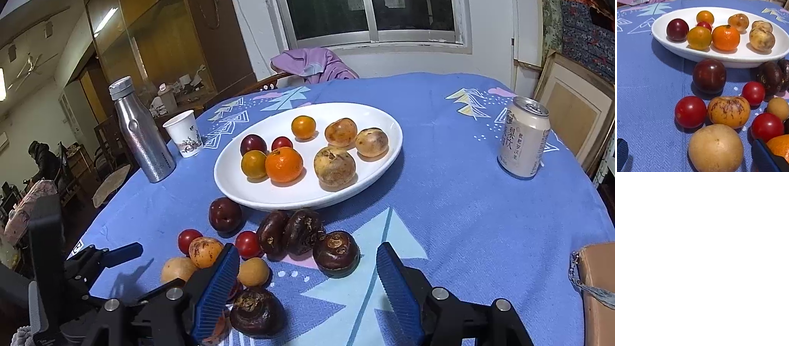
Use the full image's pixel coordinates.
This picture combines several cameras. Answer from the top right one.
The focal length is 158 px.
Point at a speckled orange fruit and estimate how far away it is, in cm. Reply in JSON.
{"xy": [729, 112], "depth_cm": 13.1}
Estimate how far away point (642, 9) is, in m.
0.44
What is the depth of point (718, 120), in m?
0.14
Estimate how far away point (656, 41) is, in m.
0.28
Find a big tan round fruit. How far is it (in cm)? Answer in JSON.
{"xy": [716, 151], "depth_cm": 10.7}
